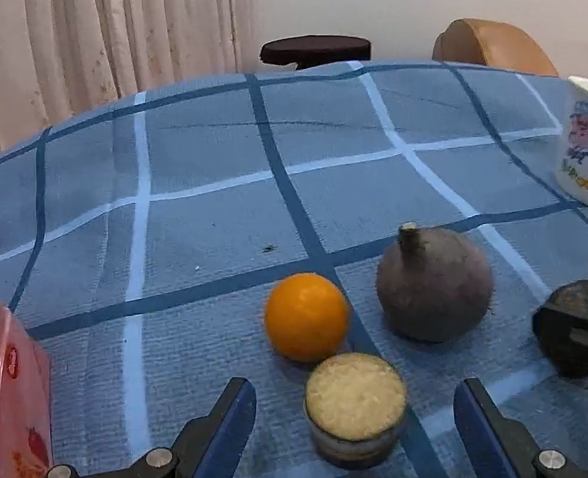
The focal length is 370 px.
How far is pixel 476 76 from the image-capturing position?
0.34m

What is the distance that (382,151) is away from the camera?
29.1 cm

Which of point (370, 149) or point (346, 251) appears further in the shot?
point (370, 149)

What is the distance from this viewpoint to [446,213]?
223 millimetres

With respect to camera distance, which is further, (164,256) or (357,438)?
(164,256)

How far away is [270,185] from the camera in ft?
0.87

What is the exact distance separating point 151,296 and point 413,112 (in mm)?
267

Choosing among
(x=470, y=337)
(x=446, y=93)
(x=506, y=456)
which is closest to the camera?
(x=506, y=456)

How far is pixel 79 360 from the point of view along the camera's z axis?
0.524 feet

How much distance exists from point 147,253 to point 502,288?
206 millimetres

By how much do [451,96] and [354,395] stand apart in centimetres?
31.8

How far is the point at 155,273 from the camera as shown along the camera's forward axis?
0.662 feet

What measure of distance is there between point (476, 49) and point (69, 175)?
4.299 feet

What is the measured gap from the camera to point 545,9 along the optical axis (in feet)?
5.28

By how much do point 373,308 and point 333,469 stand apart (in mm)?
80

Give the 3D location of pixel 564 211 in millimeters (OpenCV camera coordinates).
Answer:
(203, -28, 225)

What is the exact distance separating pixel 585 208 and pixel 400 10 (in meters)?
2.31

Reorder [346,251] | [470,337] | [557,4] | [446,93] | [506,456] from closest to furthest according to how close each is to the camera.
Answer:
1. [506,456]
2. [470,337]
3. [346,251]
4. [446,93]
5. [557,4]

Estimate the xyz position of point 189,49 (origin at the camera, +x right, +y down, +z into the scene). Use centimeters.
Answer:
(-56.7, -98.4, 167.9)

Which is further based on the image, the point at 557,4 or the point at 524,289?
the point at 557,4

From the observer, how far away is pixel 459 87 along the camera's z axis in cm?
32.6

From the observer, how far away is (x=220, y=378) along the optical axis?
0.15 metres

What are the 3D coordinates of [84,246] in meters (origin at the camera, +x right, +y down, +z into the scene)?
(-0.150, 0.000, 0.233)
